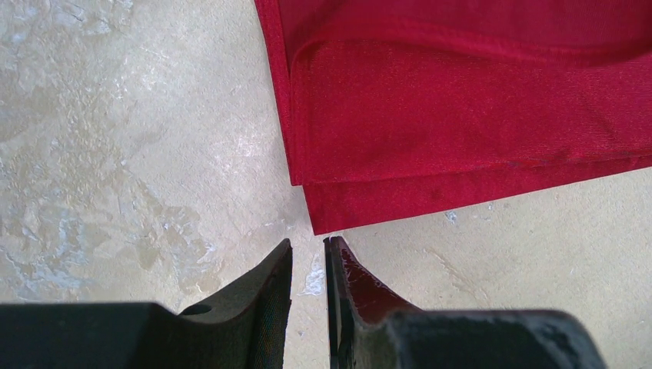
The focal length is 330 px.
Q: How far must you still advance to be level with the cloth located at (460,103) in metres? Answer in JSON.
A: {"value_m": 0.052}
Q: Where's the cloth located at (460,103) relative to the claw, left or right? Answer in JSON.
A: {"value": "right"}
